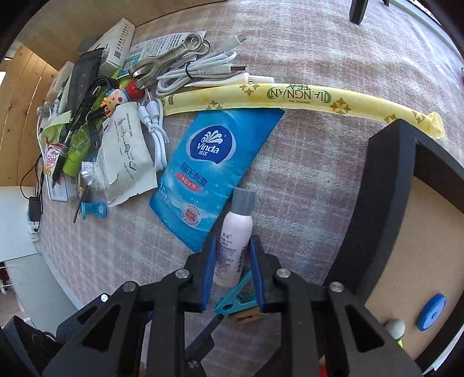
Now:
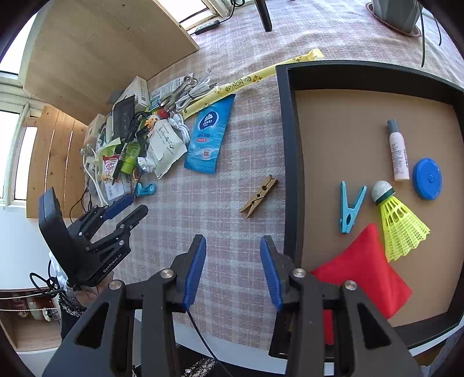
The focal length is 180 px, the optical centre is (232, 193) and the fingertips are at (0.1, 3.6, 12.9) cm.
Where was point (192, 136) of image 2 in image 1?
[172, 160]
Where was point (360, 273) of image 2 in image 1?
out of view
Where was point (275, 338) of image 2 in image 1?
out of view
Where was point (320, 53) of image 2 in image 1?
[442, 127]
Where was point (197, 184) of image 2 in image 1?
[167, 245]
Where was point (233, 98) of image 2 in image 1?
[276, 118]
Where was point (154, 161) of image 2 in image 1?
[103, 179]
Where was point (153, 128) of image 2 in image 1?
[112, 114]
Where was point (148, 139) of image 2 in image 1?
[102, 132]
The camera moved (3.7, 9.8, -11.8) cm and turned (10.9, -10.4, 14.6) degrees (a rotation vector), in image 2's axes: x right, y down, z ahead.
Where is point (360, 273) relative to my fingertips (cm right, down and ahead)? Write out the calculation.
In image 1: out of view, so can't triangulate
Depth by eye: about 12.2 cm
Right of the camera: about 11.9 cm
Down from the camera: about 7.4 cm
Offset = (right, down, depth) - fingertips = (11.9, 7.4, 12.2) - (0.1, 3.6, 12.9) = (11.8, 3.8, -0.7) cm
If I closed now, would that point be between the fingertips? no
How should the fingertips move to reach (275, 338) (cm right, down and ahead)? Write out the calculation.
In image 1: out of view, so can't triangulate
Depth by eye: about 14.8 cm
Right of the camera: about 4.8 cm
Down from the camera: about 16.3 cm
Offset = (right, down, depth) - fingertips = (4.8, 16.3, 14.8) - (0.1, 3.6, 12.9) = (4.7, 12.7, 1.9) cm
If I closed now, would that point be between the fingertips? no
